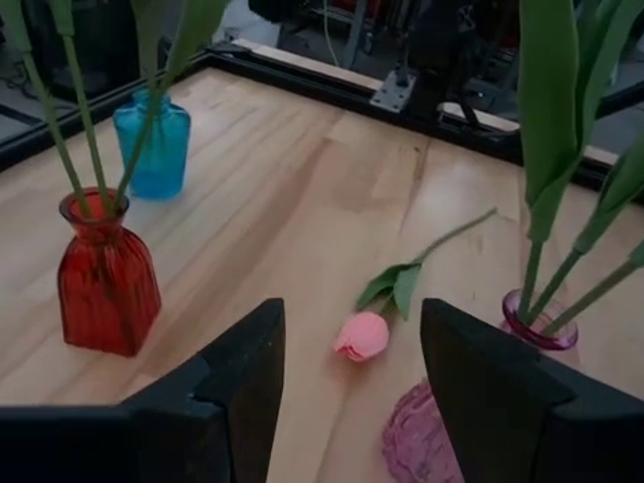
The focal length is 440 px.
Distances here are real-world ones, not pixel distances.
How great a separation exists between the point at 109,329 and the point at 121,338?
1.1 cm

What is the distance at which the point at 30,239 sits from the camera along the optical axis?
0.367 meters

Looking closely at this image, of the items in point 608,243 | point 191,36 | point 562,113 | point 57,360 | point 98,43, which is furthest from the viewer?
point 98,43

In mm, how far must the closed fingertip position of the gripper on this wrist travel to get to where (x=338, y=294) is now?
283

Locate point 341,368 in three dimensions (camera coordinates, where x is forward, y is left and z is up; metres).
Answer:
(0.332, -0.015, -0.097)

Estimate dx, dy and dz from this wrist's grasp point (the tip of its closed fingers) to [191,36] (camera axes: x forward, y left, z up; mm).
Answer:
(84, 67, 111)

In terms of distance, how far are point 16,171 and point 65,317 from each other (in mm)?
236

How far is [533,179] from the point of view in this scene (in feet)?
0.538

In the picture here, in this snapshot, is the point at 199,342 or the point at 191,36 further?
the point at 199,342

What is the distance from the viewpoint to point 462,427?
3.30 inches

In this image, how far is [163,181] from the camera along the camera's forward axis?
427 millimetres

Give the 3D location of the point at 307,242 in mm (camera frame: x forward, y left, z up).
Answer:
(439, 14, -1)

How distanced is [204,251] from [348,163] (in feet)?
0.827

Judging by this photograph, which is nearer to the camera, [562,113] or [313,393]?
[562,113]

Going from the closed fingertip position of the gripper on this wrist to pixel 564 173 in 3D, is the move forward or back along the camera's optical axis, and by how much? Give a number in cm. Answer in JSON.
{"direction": "forward", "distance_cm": 4.8}

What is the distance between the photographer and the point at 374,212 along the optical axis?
499 millimetres

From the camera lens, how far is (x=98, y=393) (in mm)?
281

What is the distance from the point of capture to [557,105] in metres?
0.144

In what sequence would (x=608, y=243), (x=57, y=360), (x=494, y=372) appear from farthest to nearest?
(x=608, y=243), (x=57, y=360), (x=494, y=372)

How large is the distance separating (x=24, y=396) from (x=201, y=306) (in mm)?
130

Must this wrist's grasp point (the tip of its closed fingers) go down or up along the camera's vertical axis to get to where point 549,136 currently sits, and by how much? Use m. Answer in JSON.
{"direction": "up", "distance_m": 0.057}

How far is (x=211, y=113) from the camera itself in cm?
61.0

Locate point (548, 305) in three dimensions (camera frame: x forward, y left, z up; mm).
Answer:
(202, -105, -30)

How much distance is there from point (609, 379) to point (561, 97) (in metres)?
0.334

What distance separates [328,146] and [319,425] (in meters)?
0.400

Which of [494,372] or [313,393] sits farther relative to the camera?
[313,393]

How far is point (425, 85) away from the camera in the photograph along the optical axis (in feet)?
2.177
